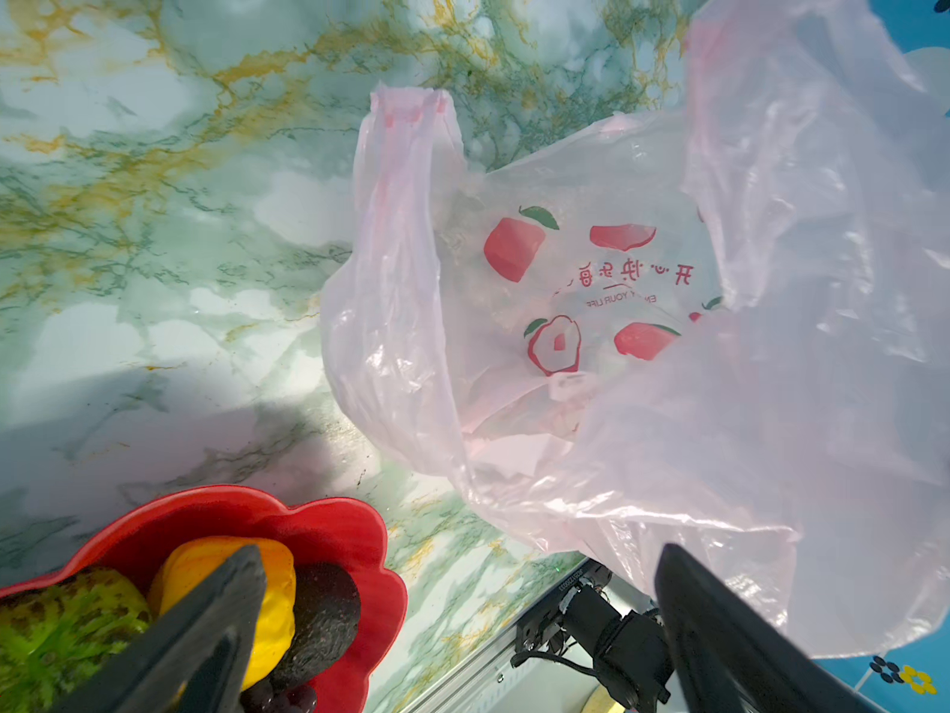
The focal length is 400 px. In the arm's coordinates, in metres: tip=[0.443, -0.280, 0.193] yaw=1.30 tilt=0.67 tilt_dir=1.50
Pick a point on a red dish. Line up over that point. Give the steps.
Red dish: pixel (331, 531)
Going straight down, the gripper lands at: (258, 344)
Offset right in the image ~ 0.019 m
Offset up in the image ~ -0.114 m
Image right, in the arm's axes = (cos(yaw), sin(yaw)) = (cos(1.30), sin(1.30)) = (0.267, 0.964)
Image up, in the arm's axes = (-sin(yaw), cos(yaw)) = (-0.964, 0.267)
Move = offset right * image right + offset up * image up = 0.019 * (0.267, 0.964) + (-0.114) * (-0.964, 0.267) = (0.115, -0.012) m
New position = tip + move = (0.443, -0.280) + (0.115, -0.012) = (0.558, -0.292) m
Distance to move = sqrt(0.115**2 + (-0.012)**2) = 0.116 m
Lined up before the move (within 0.02 m)? 0.116 >= 0.02, so no
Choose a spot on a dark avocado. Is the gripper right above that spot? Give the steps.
Dark avocado: pixel (326, 608)
Going straight down, the gripper lands at: (258, 344)
Offset right in the image ~ 0.005 m
Offset up in the image ~ -0.149 m
Image right, in the arm's axes = (cos(yaw), sin(yaw)) = (cos(1.30), sin(1.30)) = (0.267, 0.964)
Image up, in the arm's axes = (-sin(yaw), cos(yaw)) = (-0.964, 0.267)
Move = offset right * image right + offset up * image up = 0.005 * (0.267, 0.964) + (-0.149) * (-0.964, 0.267) = (0.145, -0.035) m
New position = tip + move = (0.443, -0.280) + (0.145, -0.035) = (0.588, -0.315) m
Distance to move = sqrt(0.145**2 + (-0.035)**2) = 0.149 m
Lined up (within 0.02 m)? 0.149 >= 0.02, so no
